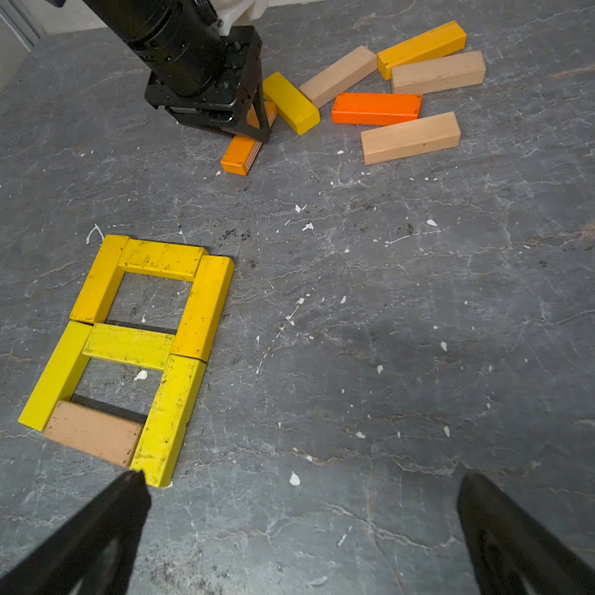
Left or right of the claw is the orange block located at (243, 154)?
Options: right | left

left

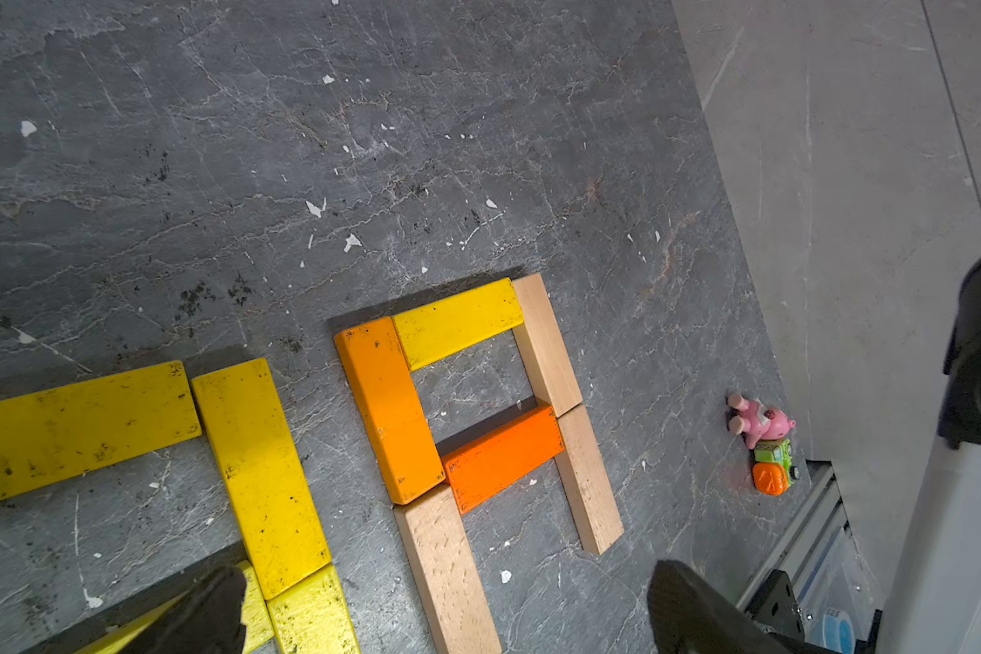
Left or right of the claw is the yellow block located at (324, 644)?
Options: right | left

left

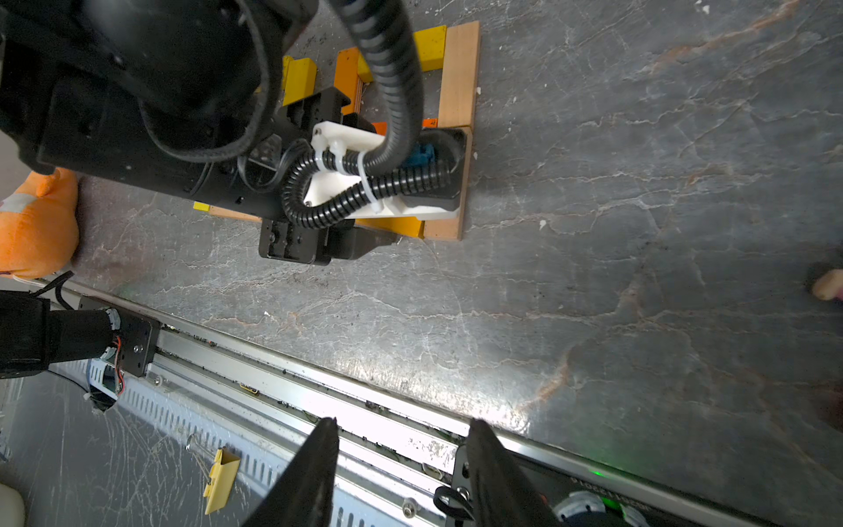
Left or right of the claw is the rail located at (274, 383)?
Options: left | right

left

